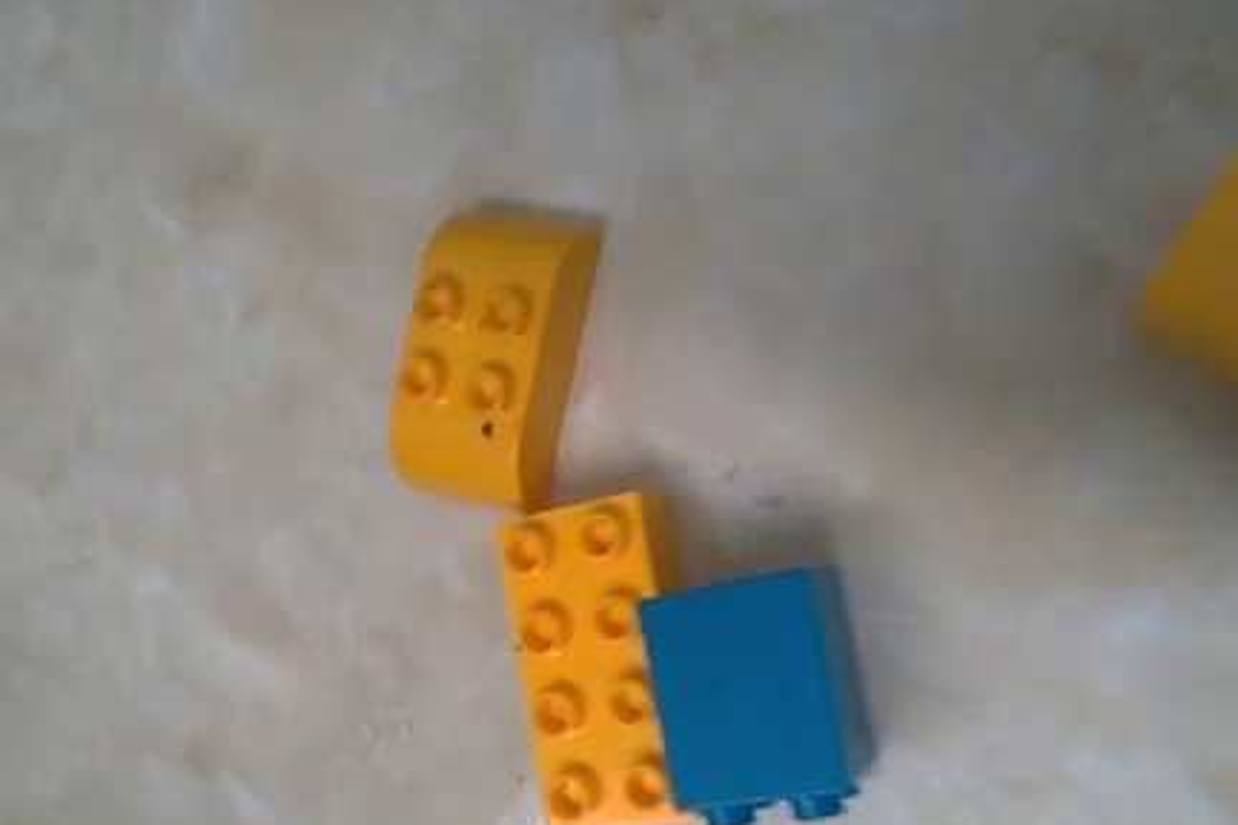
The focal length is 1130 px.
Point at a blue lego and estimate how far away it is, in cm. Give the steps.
Location: (763, 717)
Endpoints: (738, 582), (779, 799)
Size in pixels = sqrt((779 - 738)^2 + (799 - 582)^2) = 221 px
Actual size: about 3.8 cm
Distance = focal length * actual size / size in pixels = 1130 * 3.8 / 221 = 19.4 cm
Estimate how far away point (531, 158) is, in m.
0.25
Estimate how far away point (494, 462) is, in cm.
23.0
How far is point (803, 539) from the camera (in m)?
0.22
